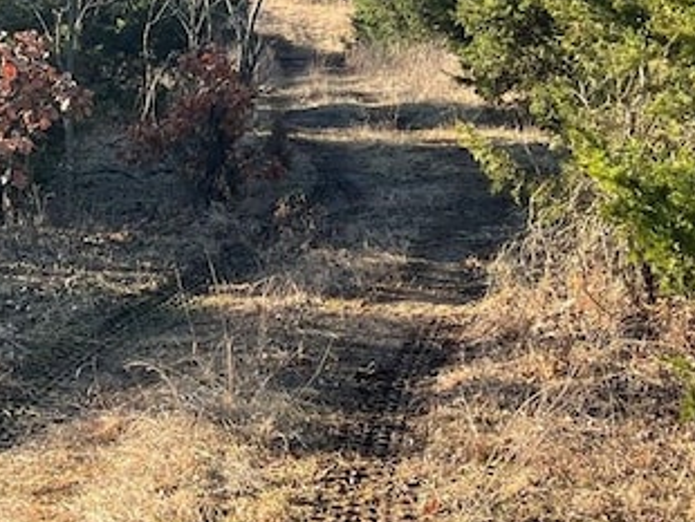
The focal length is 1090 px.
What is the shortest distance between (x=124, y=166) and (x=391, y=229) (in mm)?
3745

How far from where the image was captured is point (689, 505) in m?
4.55

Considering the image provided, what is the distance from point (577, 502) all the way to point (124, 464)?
197 centimetres

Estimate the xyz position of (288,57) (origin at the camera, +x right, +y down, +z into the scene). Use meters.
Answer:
(-1.14, -3.88, 20.54)

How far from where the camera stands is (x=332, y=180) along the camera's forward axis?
1166cm

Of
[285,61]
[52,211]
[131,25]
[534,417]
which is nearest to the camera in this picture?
[534,417]

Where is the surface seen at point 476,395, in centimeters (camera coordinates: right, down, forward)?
(67, 70, 582)

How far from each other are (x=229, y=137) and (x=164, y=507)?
610 centimetres

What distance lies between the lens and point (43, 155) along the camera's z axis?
32.3 ft

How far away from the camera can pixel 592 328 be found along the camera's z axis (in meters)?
6.56

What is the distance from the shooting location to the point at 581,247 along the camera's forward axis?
7.09m

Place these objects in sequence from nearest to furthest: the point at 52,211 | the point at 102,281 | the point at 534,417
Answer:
the point at 534,417 → the point at 102,281 → the point at 52,211

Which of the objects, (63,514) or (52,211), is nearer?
(63,514)

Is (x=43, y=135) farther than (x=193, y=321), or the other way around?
(x=43, y=135)

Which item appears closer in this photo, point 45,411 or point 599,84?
point 45,411

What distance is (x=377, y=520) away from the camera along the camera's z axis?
460 cm

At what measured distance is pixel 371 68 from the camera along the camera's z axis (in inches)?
754

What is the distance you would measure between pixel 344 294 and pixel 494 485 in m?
3.19

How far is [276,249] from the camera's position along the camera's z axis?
9.02 metres

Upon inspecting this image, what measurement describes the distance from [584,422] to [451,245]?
4.06 meters

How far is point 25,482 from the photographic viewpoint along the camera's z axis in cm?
479

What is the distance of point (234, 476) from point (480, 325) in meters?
2.56

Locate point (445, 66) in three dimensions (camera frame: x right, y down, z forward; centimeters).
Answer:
(160, -324, 1822)
